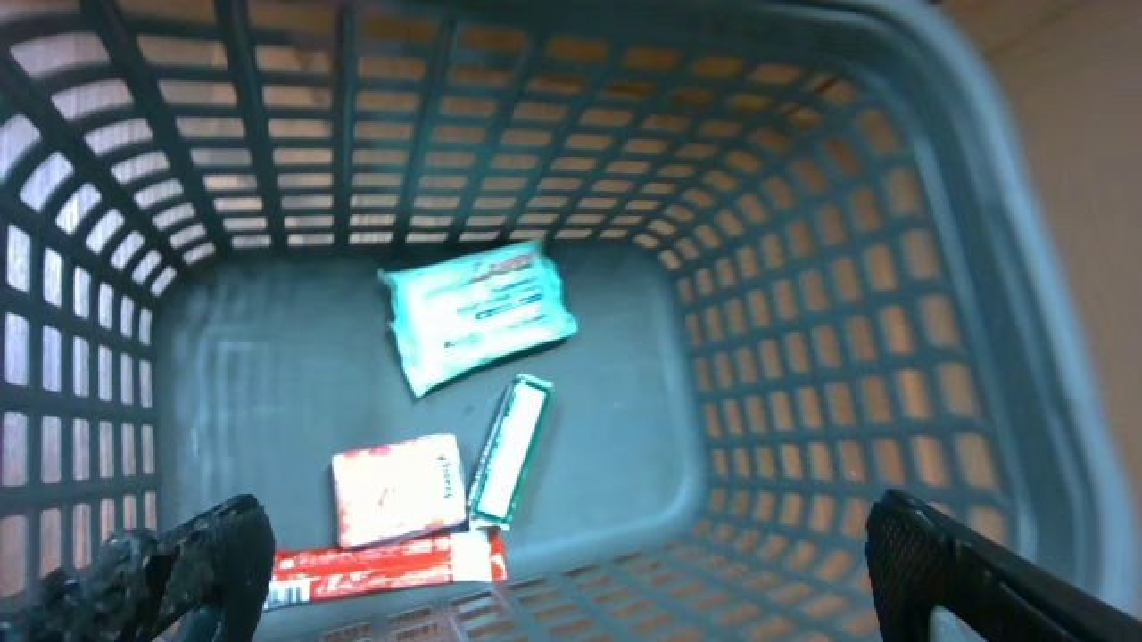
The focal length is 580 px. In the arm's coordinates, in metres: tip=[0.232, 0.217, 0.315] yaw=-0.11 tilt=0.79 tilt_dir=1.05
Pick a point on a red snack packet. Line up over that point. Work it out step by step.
Red snack packet: at (323, 573)
Where the gripper would land: (396, 485)
Error right in the image ~ -0.035 m
Error up in the image ~ -0.050 m
Image right, in the arm's axes = (cos(yaw), sin(yaw)) = (cos(-0.11), sin(-0.11)) = (0.994, -0.110)
Image up, in the arm's axes = (-sin(yaw), cos(yaw)) = (0.110, 0.994)
Move = error right * image right + error up * image up = -0.035 * (0.994, -0.110) + (-0.050) * (0.110, 0.994) = (-0.040, -0.046) m
Goal = tip + move = (0.232, 0.217) + (-0.040, -0.046) = (0.192, 0.171) m
Distance to move = sqrt((-0.040)**2 + (-0.046)**2) = 0.061 m
Lined up already (within 0.02 m)? 0.061 >= 0.02, so no
